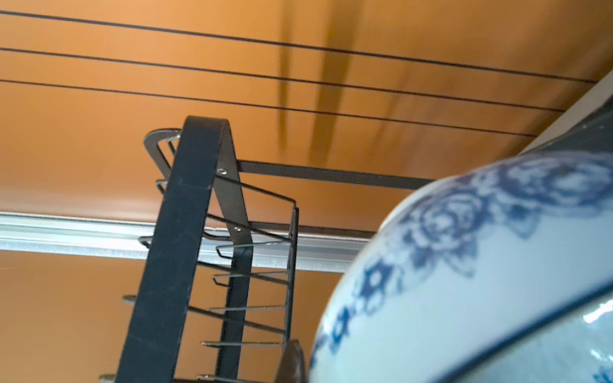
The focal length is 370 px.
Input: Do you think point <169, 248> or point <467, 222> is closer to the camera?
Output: Point <467, 222>
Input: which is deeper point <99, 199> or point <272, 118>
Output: Point <99, 199>
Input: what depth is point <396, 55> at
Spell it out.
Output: Twenty-six centimetres
